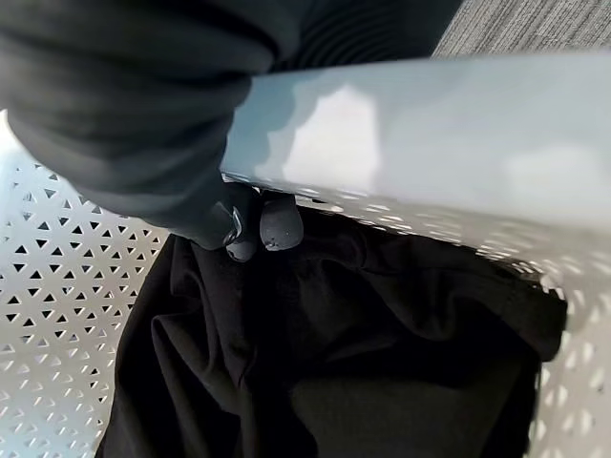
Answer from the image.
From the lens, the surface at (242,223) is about 0.11 m away.
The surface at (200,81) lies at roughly 0.06 m from the camera.
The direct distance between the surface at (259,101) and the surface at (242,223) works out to 0.04 m.
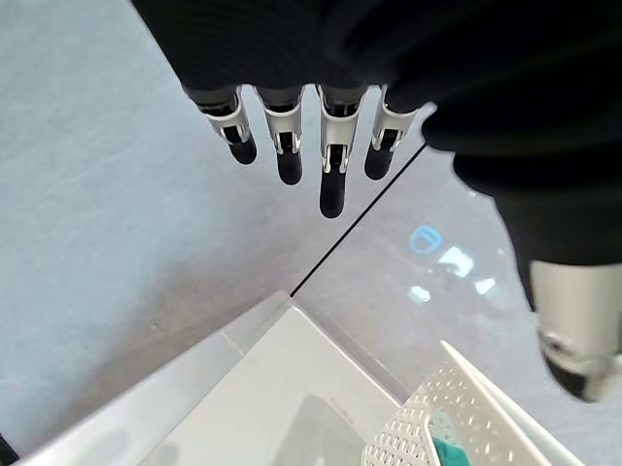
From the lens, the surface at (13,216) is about 0.60 m away.
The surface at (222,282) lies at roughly 0.58 m from the camera.
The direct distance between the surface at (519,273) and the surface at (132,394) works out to 0.22 m.
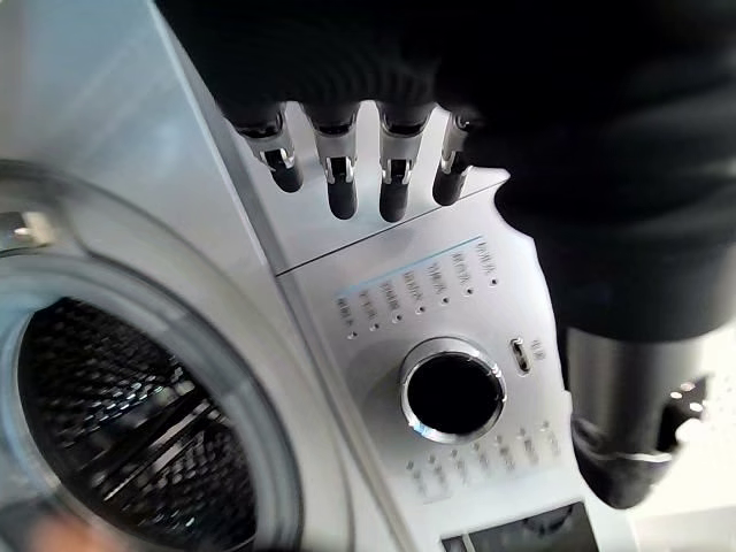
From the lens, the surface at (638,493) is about 0.09 m away.
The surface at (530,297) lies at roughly 0.21 m from the camera.
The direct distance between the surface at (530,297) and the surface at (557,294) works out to 0.15 m.
